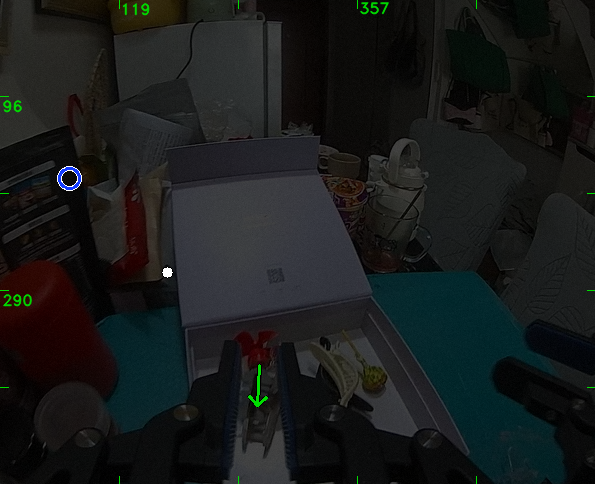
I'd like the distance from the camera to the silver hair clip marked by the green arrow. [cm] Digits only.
26.6

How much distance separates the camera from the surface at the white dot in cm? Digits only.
38.5

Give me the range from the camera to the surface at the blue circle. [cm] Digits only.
28.6

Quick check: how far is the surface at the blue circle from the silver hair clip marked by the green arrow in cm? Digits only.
31.4

